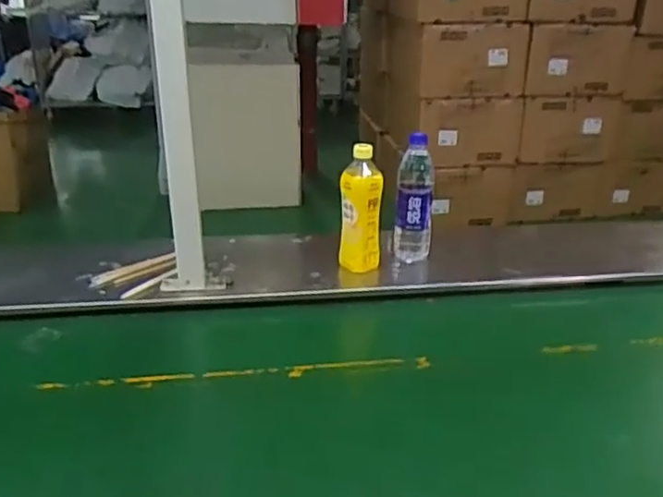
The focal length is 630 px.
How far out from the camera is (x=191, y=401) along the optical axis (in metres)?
0.85

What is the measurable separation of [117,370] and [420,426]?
489mm

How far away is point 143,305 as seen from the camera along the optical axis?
1.05 m

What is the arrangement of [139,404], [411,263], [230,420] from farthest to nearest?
[411,263] → [230,420] → [139,404]

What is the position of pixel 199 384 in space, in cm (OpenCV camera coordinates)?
(-18.1, 18.8, 87.9)

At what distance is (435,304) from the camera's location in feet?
3.52

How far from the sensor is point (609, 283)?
115.3cm

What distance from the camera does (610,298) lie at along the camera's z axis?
108.2 cm

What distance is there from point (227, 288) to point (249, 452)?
0.973ft

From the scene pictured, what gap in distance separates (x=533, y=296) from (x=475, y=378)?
0.18 m

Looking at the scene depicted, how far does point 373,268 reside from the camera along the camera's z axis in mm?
1101

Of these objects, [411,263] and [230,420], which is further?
[411,263]

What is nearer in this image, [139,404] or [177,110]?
[139,404]

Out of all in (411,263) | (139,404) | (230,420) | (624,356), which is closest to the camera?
(139,404)

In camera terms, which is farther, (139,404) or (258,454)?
(258,454)

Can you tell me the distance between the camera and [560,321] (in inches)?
41.13

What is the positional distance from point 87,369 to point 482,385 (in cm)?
62.8

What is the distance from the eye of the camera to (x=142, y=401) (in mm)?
809

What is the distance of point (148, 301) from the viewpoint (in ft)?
3.46

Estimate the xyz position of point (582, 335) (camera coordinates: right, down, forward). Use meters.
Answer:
(0.414, 0.144, 1.027)

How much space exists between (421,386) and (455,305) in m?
0.15

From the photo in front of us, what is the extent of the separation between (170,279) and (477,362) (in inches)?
20.88

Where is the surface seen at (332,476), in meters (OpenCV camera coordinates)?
(0.002, 0.336, 0.931)
